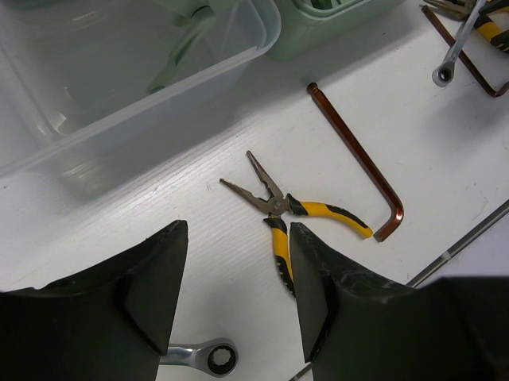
Question: In the image, is the translucent lid seen at (x=119, y=71) down or up with respect to the brown hex key seen at (x=363, y=159)?
Answer: Up

Question: Which way, left or right, should the translucent lid seen at (x=119, y=71) be dragged across the image to reach the brown hex key seen at (x=363, y=159)?
Answer: Right

